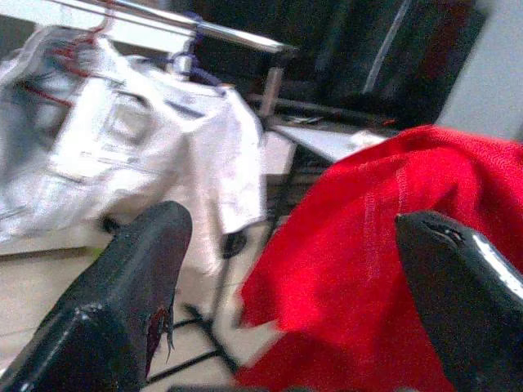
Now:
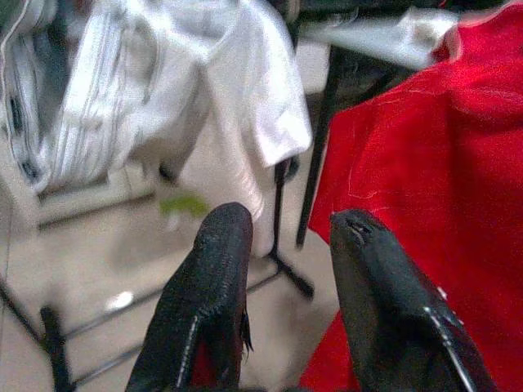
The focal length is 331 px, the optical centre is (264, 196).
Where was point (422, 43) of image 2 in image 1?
hidden
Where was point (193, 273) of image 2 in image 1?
on the gripper
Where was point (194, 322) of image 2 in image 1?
on the gripper
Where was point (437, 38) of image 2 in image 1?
hidden
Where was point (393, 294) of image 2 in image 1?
on the gripper
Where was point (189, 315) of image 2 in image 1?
on the gripper
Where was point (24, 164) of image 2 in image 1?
out of view
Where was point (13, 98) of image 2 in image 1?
out of view
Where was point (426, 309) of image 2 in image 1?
on the gripper
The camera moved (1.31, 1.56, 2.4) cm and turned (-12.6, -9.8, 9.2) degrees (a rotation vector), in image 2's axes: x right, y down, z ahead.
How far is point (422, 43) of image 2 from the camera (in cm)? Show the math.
Same point in image 1: hidden, so can't triangulate
Estimated depth ≈ 68.4 cm
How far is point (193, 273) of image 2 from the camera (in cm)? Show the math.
Same point in image 1: it moves with the camera, so can't triangulate
Estimated depth ≈ 6.7 cm
